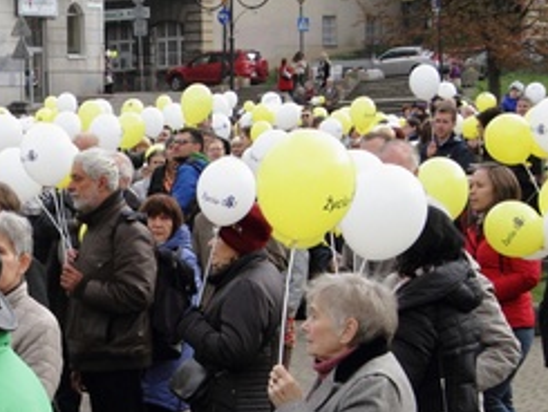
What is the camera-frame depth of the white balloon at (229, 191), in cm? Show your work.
Opposite edges: (226, 155), (226, 226)
Physical size across the view ≈ 34.7 cm
Size in the image = 226 - 155 = 71 px
Focal length ≈ 1520 px
Distance from the camera = focal length × physical size / size in the image = 1520 × 34.7 / 71 = 742.9 cm
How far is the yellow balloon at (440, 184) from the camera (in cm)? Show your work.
Opposite edges: (451, 159), (452, 217)
Physical size across the view ≈ 28.2 cm
Size in the image = √((452 - 451)² + (217 - 159)²) = 58 px
Distance from the camera = focal length × physical size / size in the image = 1520 × 28.2 / 58 = 739.0 cm
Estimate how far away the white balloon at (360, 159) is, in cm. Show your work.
Opposite edges: (346, 157), (378, 158)
Physical size across the view ≈ 13.9 cm
Size in the image = √((378 - 346)² + (158 - 157)²) = 32 px
Distance from the camera = focal length × physical size / size in the image = 1520 × 13.9 / 32 = 660.2 cm
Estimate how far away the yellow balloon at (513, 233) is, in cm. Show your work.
Opposite edges: (483, 229), (544, 229)
Physical size across the view ≈ 30.3 cm
Size in the image = 544 - 483 = 61 px
Distance from the camera = focal length × physical size / size in the image = 1520 × 30.3 / 61 = 755.0 cm
